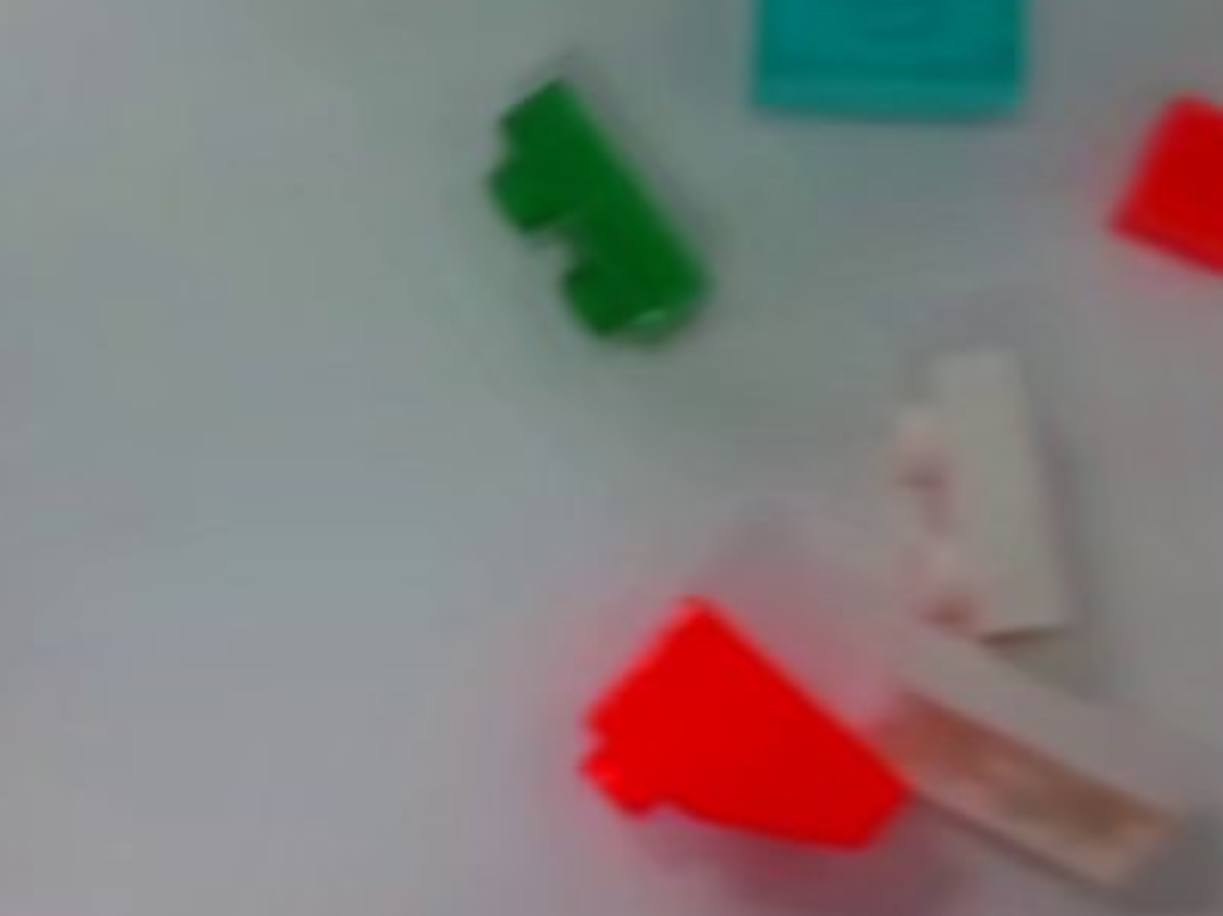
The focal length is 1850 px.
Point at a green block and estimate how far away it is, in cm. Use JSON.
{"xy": [565, 188], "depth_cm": 21.8}
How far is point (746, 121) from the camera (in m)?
0.229
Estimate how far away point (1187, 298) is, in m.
0.222
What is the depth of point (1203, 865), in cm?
20.8
